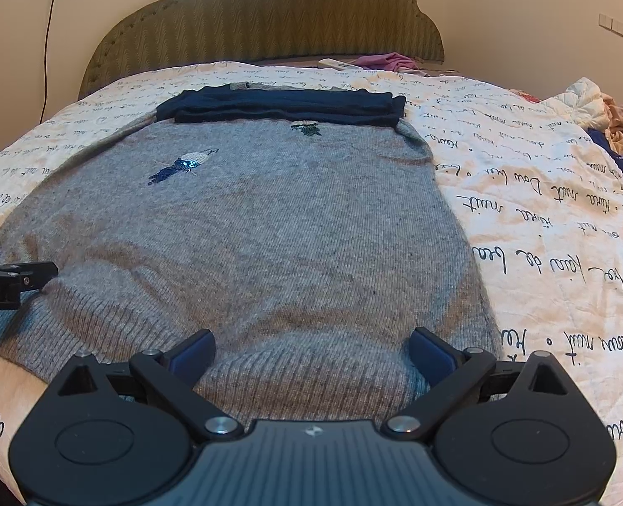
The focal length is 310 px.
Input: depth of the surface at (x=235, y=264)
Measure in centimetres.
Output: About 17.3 centimetres
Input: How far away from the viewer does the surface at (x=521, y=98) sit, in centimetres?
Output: About 50.3 centimetres
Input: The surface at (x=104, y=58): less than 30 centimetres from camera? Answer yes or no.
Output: No
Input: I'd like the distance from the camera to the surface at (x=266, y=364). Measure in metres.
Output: About 0.124 metres
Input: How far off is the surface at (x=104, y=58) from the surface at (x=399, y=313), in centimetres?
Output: About 122.1 centimetres
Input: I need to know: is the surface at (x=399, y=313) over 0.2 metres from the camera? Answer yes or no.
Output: No
